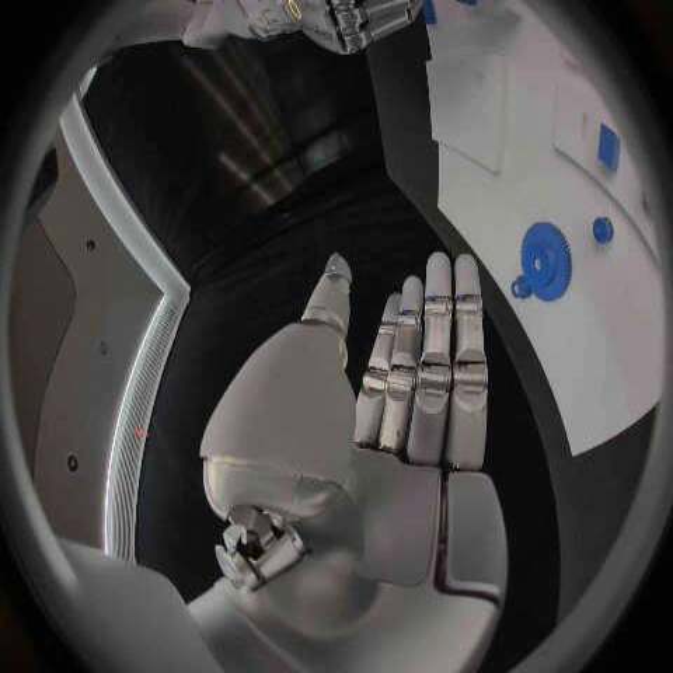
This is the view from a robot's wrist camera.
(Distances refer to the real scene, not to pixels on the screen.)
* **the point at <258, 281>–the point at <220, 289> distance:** 0.41 m
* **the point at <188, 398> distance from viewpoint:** 1.00 m
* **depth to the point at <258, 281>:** 1.23 m
